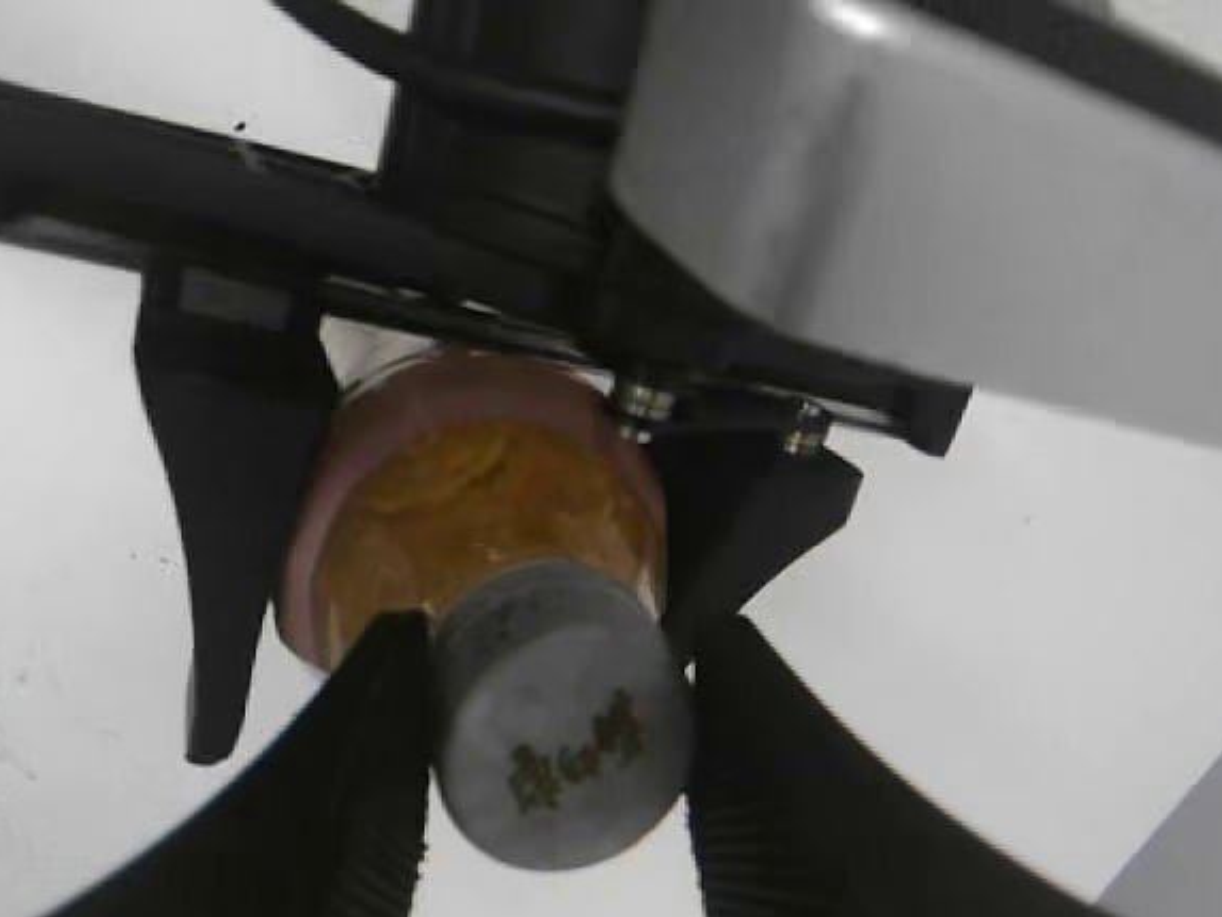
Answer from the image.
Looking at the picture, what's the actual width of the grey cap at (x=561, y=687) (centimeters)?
Best guess: 2.5cm.
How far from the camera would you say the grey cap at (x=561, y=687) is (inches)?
It's about 4.0in away.
